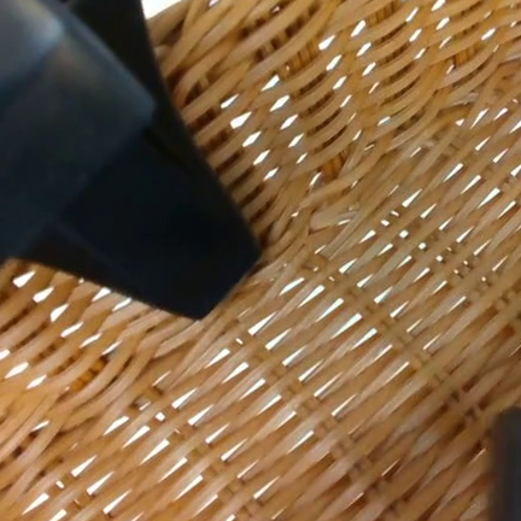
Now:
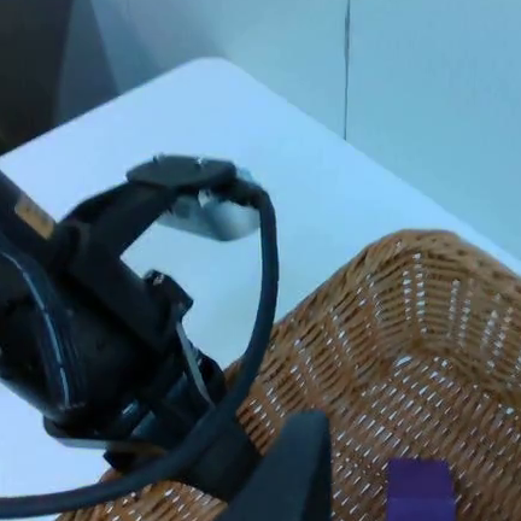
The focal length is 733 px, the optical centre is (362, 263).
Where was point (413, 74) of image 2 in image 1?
out of view
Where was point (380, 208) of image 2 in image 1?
out of view
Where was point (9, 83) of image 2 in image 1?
out of view
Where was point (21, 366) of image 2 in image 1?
moved
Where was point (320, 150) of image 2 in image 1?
out of view
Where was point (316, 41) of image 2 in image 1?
out of view
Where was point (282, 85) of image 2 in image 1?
out of view
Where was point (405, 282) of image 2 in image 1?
out of view
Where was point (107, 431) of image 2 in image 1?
moved
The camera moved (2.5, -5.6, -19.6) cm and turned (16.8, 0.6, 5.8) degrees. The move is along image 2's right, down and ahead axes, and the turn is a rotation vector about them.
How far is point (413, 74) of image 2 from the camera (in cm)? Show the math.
Match in image 1: out of view, so can't triangulate
Depth by eye ~ 63.8 cm
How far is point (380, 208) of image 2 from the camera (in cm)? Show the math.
Match in image 1: out of view, so can't triangulate
Depth by eye ~ 72.2 cm
